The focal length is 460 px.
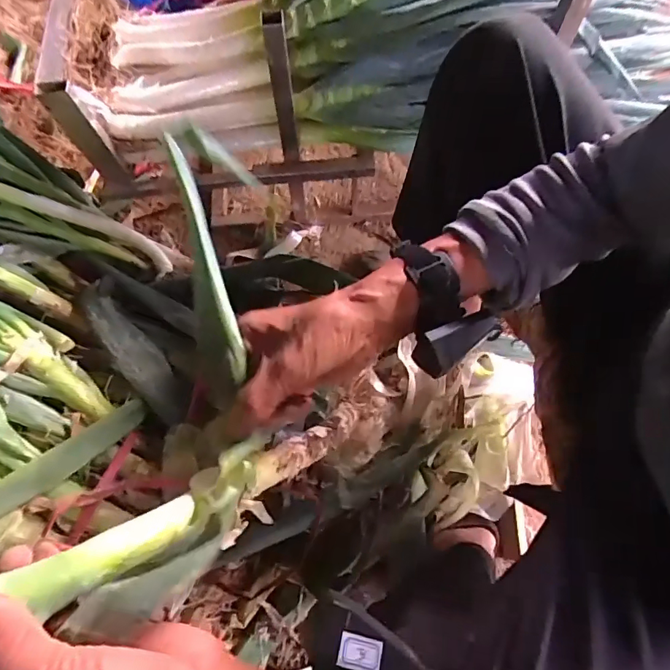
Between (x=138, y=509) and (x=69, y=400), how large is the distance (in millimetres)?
169

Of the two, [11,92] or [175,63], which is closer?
[175,63]

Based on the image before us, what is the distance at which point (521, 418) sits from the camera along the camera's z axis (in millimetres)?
737

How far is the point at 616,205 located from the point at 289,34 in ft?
1.738

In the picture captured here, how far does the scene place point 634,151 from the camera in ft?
1.032

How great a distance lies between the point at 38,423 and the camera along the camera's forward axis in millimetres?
619

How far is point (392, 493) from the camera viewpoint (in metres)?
0.665

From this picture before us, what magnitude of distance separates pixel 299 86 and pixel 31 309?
512mm

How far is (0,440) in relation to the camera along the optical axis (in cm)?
56.3

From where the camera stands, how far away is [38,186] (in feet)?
2.462

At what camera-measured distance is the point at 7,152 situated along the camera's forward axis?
0.750m

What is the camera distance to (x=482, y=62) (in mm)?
448

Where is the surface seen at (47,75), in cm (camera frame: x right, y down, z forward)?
(-36.7, -33.6, 58.4)

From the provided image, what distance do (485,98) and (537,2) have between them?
0.230 metres

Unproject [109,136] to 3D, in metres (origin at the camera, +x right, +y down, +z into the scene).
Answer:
(-0.319, -0.286, 0.653)

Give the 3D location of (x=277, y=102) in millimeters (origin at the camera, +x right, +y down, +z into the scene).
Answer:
(-78, -324, 615)

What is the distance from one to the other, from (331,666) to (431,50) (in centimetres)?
66.0

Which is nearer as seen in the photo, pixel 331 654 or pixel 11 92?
pixel 331 654

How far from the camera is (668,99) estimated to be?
630 mm

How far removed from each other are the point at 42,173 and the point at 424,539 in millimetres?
818

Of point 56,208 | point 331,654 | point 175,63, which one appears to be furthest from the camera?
point 56,208

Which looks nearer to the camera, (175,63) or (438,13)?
(438,13)

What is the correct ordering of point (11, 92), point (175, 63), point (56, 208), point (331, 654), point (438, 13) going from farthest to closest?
point (11, 92) → point (56, 208) → point (175, 63) → point (438, 13) → point (331, 654)
